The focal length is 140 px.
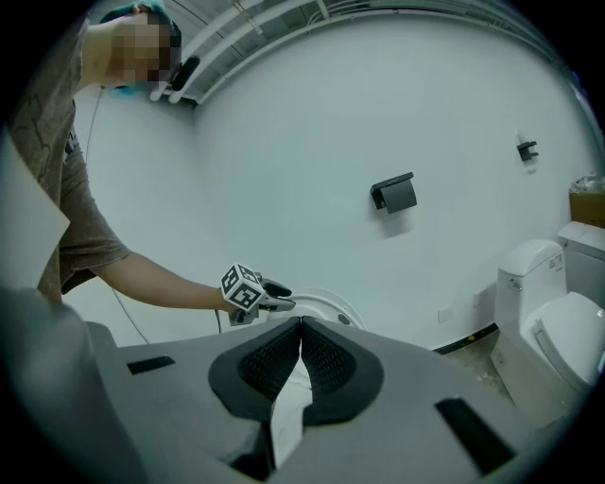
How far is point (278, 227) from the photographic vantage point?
780 millimetres

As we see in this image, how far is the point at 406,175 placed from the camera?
0.458m

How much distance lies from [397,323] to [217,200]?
137.8 centimetres

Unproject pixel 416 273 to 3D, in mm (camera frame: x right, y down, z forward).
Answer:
(547, 156, 580)

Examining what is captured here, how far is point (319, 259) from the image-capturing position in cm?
73.2

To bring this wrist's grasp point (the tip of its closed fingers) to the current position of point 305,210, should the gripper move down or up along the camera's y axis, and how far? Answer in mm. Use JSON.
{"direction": "up", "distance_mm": 214}

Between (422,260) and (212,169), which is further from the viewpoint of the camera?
(212,169)

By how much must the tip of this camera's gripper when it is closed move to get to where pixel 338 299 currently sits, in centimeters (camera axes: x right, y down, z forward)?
(11.7, 12.8, 31.8)

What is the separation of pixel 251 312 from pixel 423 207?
782mm

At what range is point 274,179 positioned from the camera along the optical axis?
0.744 meters

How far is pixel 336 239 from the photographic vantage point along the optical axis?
2.261 feet

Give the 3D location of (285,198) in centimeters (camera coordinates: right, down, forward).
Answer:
(-9.7, -22.9, 74.1)

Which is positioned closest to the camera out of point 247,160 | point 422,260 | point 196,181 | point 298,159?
point 422,260

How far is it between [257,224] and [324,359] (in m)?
0.824

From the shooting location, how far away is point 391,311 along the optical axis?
2.103 feet

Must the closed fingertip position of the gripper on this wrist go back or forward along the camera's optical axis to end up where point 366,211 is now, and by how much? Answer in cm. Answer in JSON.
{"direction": "forward", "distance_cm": 51.6}

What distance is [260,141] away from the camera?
73.6cm

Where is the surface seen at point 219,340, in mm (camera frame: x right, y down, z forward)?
(-45, 53, 60)

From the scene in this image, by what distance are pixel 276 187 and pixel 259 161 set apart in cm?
21.1

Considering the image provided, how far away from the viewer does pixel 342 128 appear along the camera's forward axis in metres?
0.588

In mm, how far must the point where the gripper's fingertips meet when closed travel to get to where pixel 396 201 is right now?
575

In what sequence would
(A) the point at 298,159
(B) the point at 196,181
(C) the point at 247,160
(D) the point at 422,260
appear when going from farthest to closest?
1. (B) the point at 196,181
2. (C) the point at 247,160
3. (A) the point at 298,159
4. (D) the point at 422,260

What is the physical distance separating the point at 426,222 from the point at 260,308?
0.752 meters

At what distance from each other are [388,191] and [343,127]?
409mm

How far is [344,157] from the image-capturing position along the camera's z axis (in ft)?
2.013
